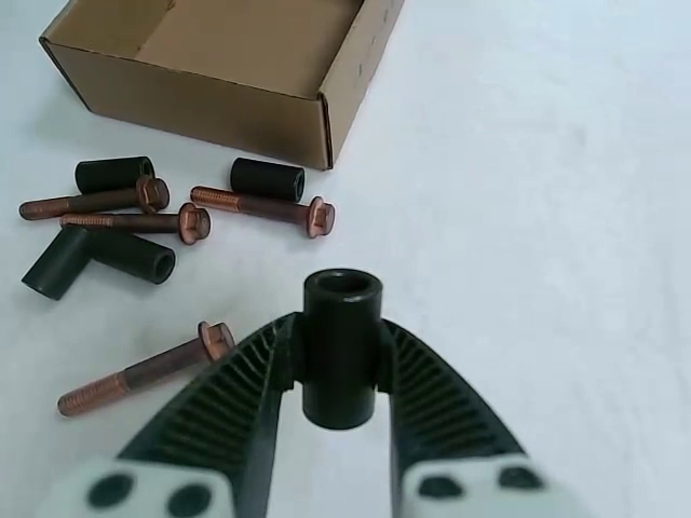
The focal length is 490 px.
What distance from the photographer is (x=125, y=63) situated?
233 millimetres

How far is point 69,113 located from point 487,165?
9.48 inches

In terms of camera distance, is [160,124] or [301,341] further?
[160,124]

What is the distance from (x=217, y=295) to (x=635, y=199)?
21.1 centimetres

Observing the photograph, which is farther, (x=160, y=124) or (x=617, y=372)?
(x=160, y=124)

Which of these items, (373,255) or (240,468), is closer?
(240,468)

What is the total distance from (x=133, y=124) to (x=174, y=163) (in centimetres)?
4.0

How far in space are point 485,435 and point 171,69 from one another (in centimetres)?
21.1

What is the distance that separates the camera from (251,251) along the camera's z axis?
23.9cm

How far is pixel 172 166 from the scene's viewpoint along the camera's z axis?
0.265 metres

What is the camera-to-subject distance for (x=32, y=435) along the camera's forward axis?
20.4 cm

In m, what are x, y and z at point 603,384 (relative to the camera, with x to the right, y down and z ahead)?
(0.104, 0.052, 0.204)

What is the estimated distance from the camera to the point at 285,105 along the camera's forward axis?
0.727 ft

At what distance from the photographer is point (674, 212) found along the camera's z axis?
0.788ft

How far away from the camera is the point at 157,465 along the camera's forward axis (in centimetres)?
8.1

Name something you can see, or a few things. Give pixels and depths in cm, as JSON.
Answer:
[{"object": "lone bolt", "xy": [141, 373], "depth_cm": 20.5}, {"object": "box", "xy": [215, 103], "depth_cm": 23.7}, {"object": "black sleeve", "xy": [340, 294], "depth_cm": 13.0}]

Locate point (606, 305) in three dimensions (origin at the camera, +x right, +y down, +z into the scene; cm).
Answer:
(11.3, 2.1, 22.0)

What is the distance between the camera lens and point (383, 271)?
0.760ft
